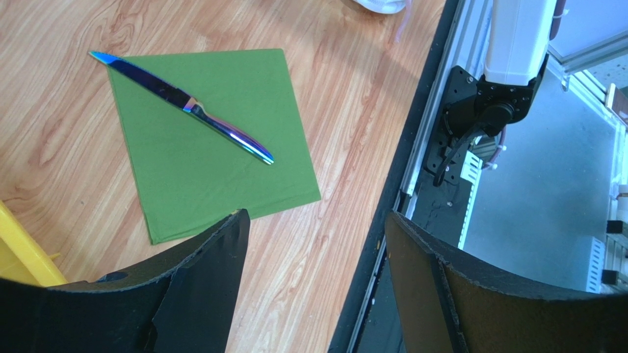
- the knife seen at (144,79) side-to-side offset from the gripper axis: 187 millimeters to the left
- left or right from the jaws to the thin green paper napkin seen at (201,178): left
- the thin green paper napkin approach-axis distance ahead of gripper: 145 millimeters
- the yellow bin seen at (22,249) sideways distance from gripper: 220 millimeters to the left
- the knife forward offset from the gripper tips along the approach axis: 216 millimeters
